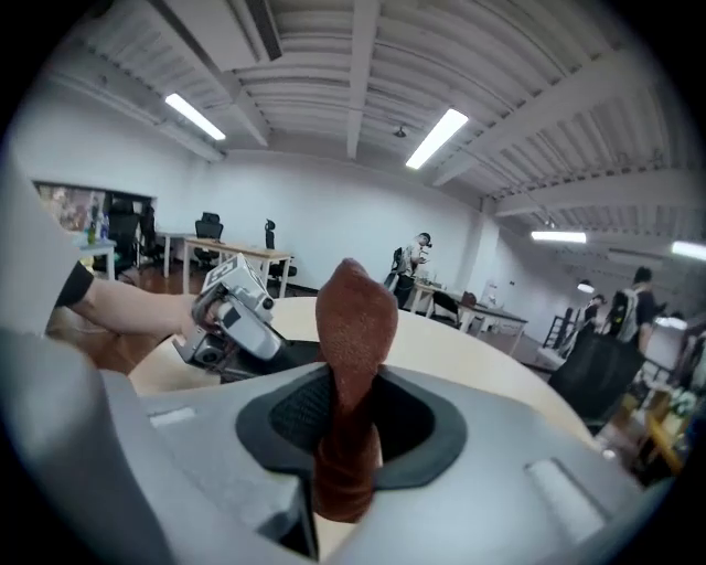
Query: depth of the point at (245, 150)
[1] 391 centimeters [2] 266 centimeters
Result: 2
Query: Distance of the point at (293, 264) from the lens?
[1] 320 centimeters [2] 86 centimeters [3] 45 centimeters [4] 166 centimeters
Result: 1
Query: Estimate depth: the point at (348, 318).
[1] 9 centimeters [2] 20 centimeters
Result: 1
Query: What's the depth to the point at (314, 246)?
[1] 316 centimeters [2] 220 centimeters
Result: 1
